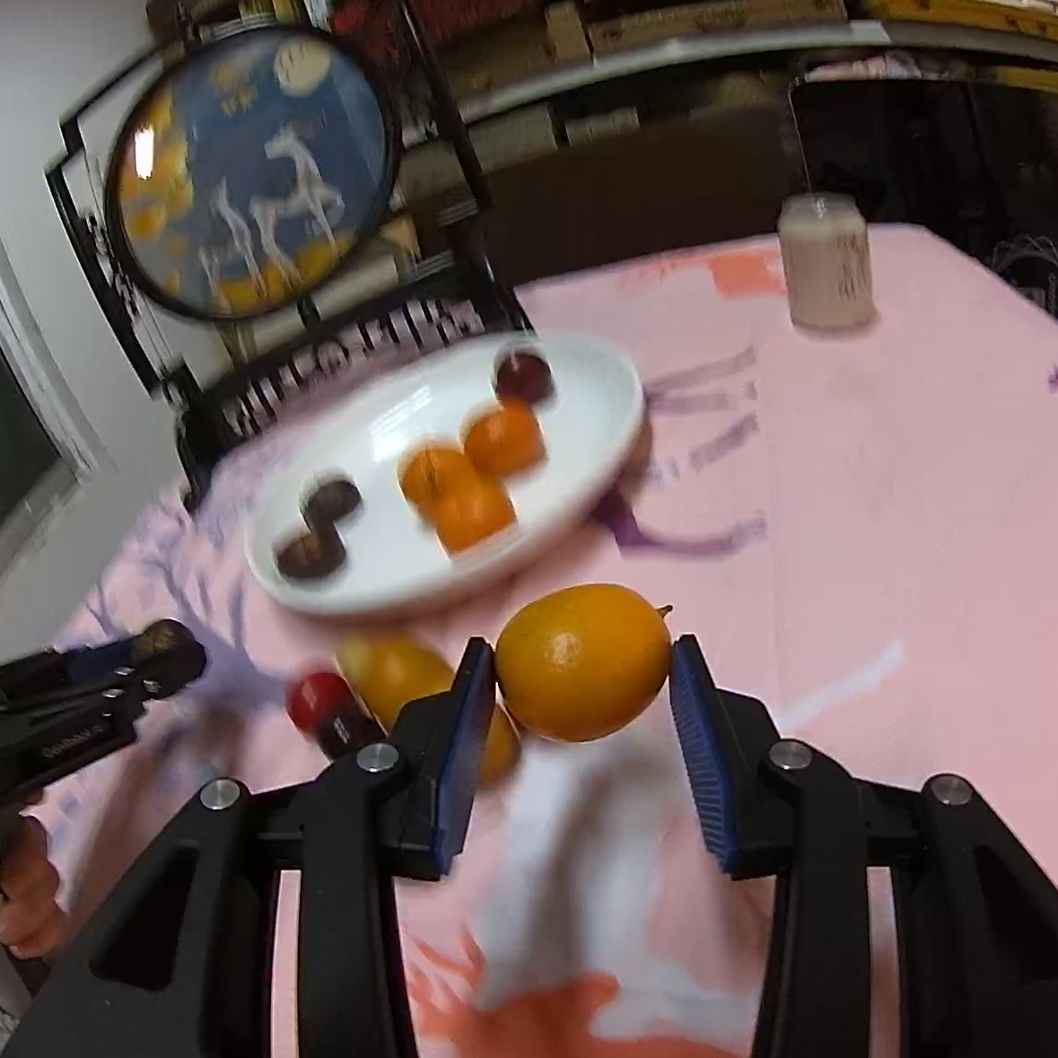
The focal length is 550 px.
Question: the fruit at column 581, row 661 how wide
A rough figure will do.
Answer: 4 cm

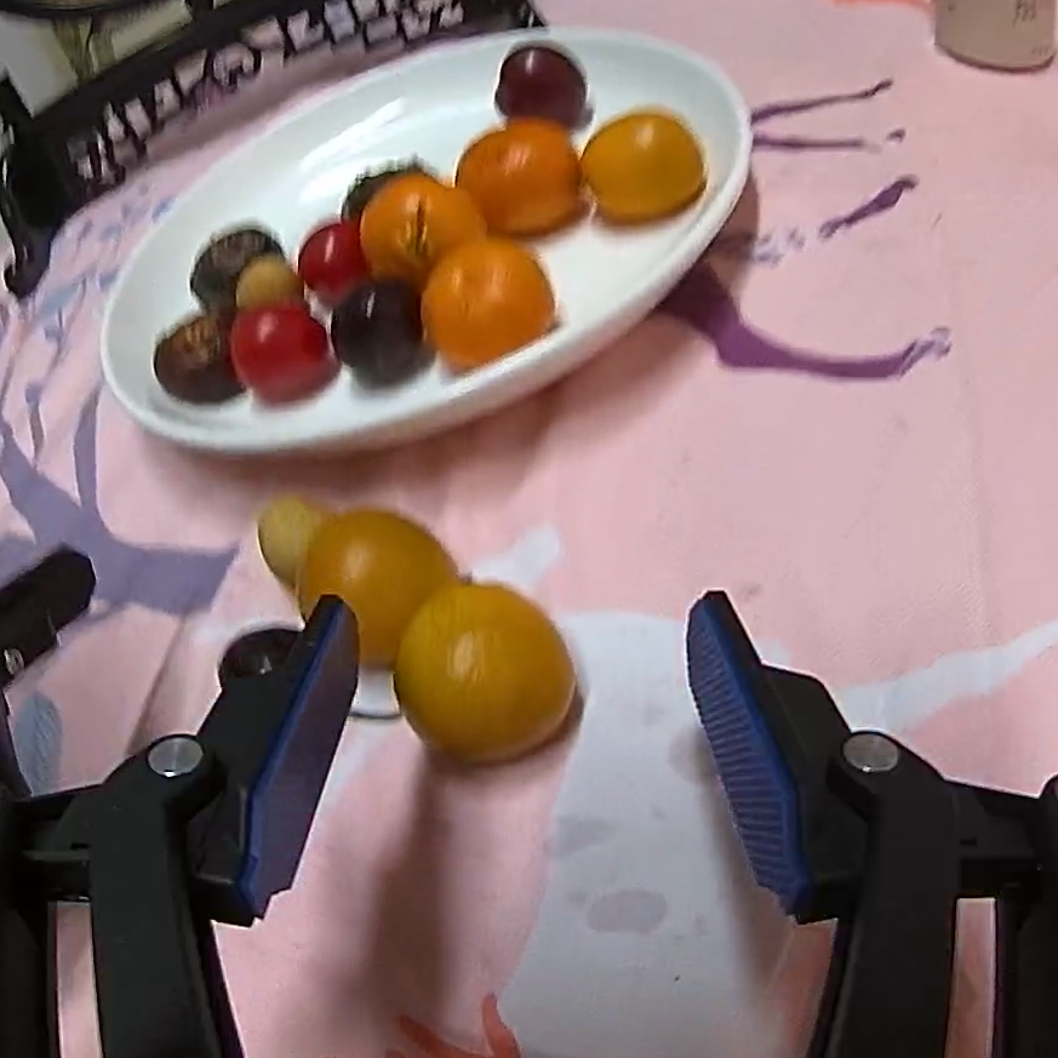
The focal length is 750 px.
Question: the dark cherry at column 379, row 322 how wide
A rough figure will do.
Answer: 3 cm

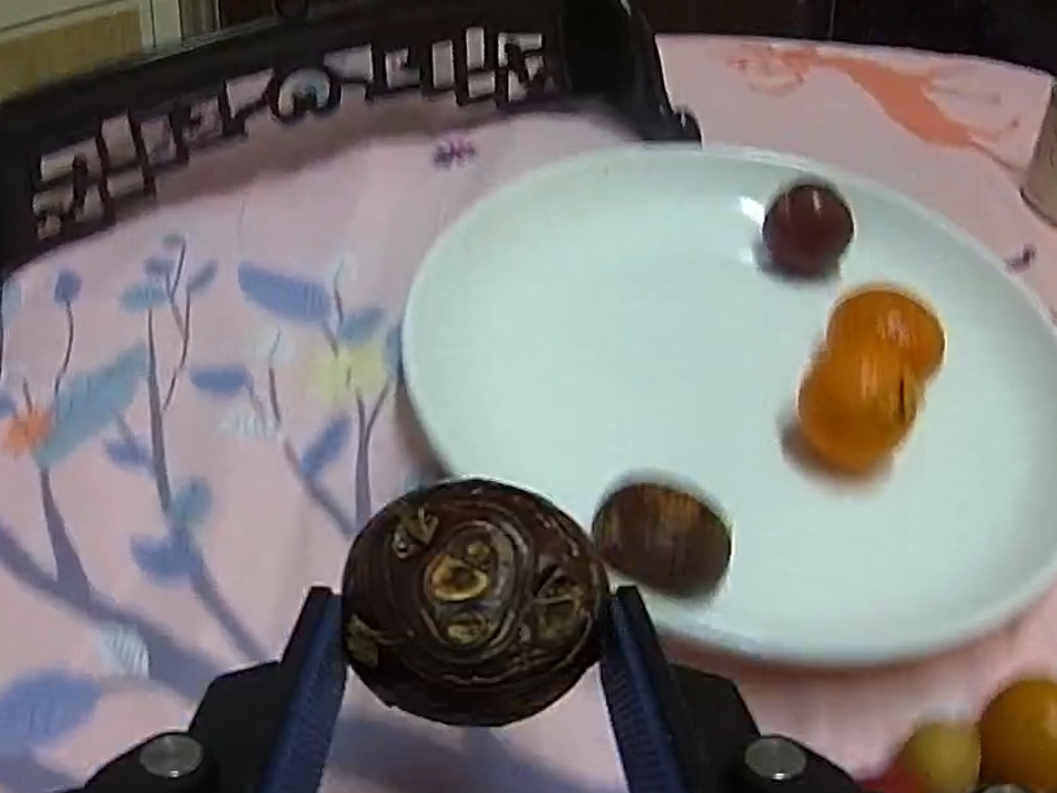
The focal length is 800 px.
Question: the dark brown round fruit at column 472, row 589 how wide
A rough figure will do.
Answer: 4 cm

